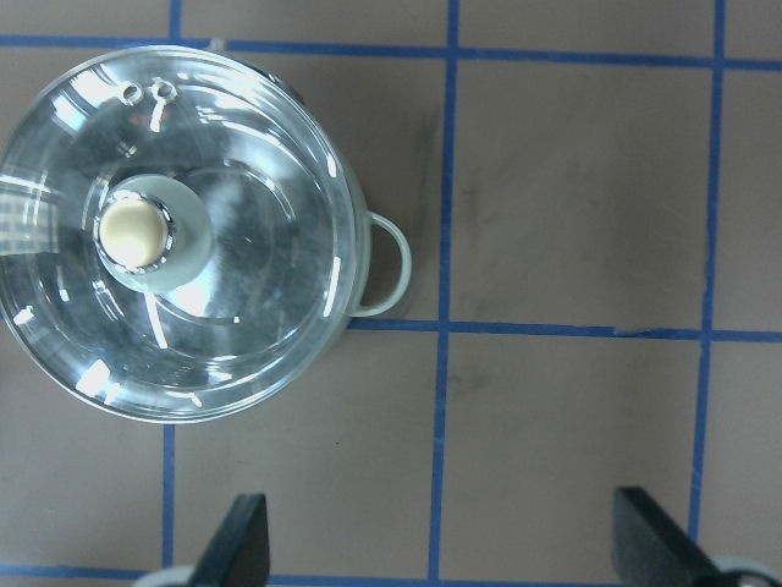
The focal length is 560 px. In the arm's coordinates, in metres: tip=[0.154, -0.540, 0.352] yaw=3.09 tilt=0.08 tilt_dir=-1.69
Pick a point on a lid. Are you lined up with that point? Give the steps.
Lid: at (180, 263)
Spot straight below the gripper: (407, 353)
Gap right in the picture ~ -0.135 m
Gap up in the picture ~ 0.077 m
Picture right, in the arm's axes = (cos(yaw), sin(yaw)) = (cos(3.09), sin(3.09)) = (-0.999, 0.052)
Picture up, in the arm's axes = (-sin(yaw), cos(yaw)) = (-0.052, -0.999)
Move = gap right * picture right + gap up * picture up = -0.135 * (-0.999, 0.052) + 0.077 * (-0.052, -0.999) = (0.131, -0.084) m
Target = tip + move = (0.154, -0.540) + (0.131, -0.084) = (0.285, -0.624) m
Distance to move = sqrt(0.131**2 + (-0.084)**2) = 0.156 m
Lined up (within 0.02 m)? 0.156 >= 0.02, so no
